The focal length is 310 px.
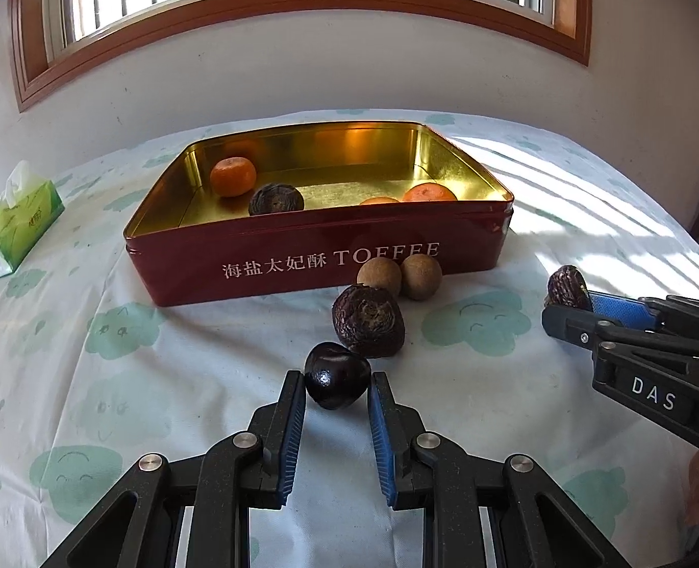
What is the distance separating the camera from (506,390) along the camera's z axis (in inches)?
5.16

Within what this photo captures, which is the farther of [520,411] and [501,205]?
[501,205]

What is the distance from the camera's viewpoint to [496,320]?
0.16 metres

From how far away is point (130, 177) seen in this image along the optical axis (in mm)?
340

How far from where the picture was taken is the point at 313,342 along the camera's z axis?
15.2cm

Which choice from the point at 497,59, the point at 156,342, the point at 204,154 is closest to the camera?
the point at 156,342

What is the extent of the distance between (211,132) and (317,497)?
0.53m

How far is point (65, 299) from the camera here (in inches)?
6.66

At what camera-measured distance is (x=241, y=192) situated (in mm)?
259

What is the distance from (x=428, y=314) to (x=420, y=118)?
445 millimetres

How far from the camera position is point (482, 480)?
0.06 meters

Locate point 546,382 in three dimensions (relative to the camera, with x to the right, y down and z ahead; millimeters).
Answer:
(102, 49, 132)

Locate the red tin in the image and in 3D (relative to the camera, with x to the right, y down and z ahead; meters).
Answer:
[282, 270], at (-0.036, -0.008, 0.167)

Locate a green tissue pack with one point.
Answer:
(17,221)

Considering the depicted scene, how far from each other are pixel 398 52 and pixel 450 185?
49.2 cm

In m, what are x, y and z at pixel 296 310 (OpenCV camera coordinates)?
(-0.029, 0.014, 0.168)

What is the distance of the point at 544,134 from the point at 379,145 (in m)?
0.48

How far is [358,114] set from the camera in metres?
0.48

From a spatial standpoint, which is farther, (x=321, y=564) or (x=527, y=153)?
(x=527, y=153)
